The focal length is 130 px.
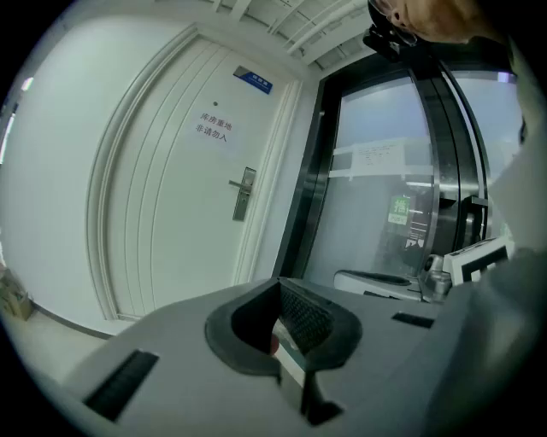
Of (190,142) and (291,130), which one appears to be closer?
(190,142)

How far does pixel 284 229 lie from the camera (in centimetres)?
93.1

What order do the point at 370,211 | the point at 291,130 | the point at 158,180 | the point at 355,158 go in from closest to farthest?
the point at 158,180, the point at 370,211, the point at 355,158, the point at 291,130

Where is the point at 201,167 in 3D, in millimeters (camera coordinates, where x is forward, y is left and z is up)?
(606, 387, 264)

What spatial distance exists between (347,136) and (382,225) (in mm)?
665

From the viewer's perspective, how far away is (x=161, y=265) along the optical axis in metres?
0.55

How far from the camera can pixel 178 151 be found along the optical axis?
525mm

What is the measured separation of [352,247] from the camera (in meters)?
0.65

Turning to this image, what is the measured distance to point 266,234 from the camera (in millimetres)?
848

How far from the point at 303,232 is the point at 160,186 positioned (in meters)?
0.92

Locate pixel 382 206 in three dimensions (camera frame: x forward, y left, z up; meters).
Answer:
(0.565, -0.571, 0.055)

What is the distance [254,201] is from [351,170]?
65.2cm

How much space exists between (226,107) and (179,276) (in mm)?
1033

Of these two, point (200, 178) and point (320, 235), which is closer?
point (200, 178)

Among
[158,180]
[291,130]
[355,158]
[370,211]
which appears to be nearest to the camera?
[158,180]

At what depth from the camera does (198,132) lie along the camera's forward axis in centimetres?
55.7

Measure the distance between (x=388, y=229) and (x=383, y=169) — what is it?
0.34m

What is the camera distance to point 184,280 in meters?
0.63

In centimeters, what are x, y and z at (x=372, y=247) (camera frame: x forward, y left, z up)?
(57.3, -51.2, -15.6)

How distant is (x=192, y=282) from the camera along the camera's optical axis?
661mm

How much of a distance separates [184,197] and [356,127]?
3.914ft

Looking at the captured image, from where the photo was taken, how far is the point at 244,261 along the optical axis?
2.580ft

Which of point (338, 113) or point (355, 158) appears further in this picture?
point (338, 113)
